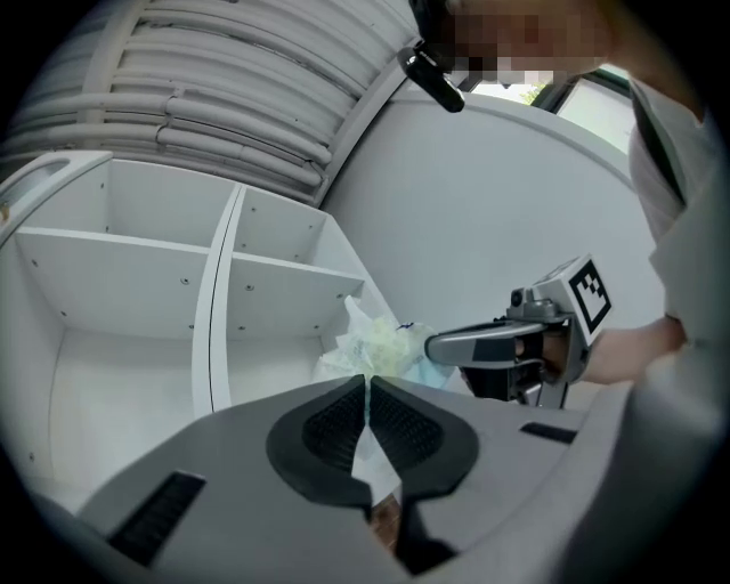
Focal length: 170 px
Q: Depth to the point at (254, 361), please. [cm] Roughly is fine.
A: 34 cm
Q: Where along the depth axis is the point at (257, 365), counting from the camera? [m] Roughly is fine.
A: 0.34 m
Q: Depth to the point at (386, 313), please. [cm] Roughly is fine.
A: 33 cm
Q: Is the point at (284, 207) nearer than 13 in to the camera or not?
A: nope
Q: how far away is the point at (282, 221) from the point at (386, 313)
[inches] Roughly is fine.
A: 17 in
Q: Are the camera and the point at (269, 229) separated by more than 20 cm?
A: yep
